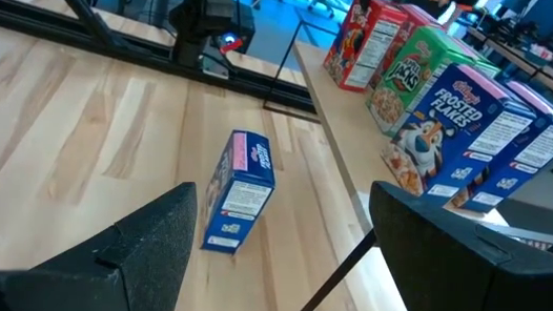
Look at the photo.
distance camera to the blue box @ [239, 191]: 32.3 cm
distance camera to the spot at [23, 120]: 40.8 cm
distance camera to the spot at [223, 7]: 55.9 cm
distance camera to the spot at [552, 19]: 347.4 cm
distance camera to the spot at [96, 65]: 55.2 cm
